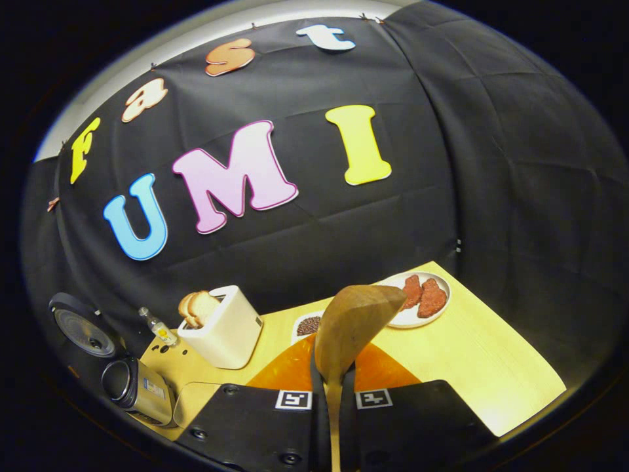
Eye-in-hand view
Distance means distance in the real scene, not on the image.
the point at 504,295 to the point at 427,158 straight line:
67.4 centimetres
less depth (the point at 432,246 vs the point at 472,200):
The point at 472,200
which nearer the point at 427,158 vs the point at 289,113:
The point at 289,113
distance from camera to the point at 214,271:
64.9 centimetres
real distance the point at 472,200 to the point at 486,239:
17.3 centimetres
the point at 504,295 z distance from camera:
52.1 centimetres
